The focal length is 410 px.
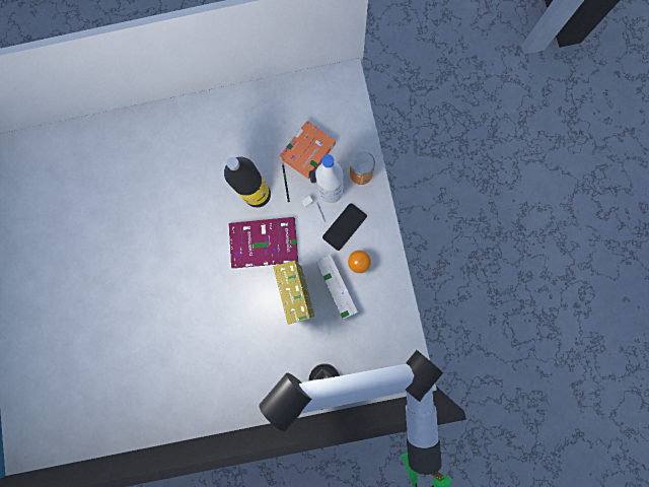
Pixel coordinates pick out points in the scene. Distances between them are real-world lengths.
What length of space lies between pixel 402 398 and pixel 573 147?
5.855ft

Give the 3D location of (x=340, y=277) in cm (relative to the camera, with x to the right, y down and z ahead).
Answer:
(4.8, 10.3, 125.7)

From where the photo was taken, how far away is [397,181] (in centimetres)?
224.3

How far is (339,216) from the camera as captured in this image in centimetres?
131.5

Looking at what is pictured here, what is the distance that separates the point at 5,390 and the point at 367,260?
3.934 feet

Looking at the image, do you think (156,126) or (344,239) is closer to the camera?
(344,239)

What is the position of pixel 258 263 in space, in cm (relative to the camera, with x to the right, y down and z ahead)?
(-20.8, 6.2, 129.2)

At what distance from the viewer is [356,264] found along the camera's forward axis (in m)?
1.235

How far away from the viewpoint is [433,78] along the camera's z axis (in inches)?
91.18

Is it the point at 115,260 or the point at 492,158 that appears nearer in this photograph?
the point at 115,260

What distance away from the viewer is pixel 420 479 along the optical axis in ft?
6.657

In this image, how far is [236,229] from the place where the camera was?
4.299ft

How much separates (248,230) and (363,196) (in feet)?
1.253

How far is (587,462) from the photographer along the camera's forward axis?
6.586ft

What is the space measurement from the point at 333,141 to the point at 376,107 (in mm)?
1103

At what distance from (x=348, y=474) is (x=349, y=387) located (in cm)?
152.4

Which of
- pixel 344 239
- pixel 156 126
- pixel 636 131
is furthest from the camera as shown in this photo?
pixel 636 131

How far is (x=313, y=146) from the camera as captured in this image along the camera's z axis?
4.357 feet

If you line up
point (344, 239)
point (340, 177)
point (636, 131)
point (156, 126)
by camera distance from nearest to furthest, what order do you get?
1. point (340, 177)
2. point (344, 239)
3. point (156, 126)
4. point (636, 131)

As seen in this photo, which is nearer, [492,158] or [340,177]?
[340,177]

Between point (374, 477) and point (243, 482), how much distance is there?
651 millimetres

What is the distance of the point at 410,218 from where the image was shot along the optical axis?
7.255 feet

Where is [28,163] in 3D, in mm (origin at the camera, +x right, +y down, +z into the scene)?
(-997, -269, 1395)
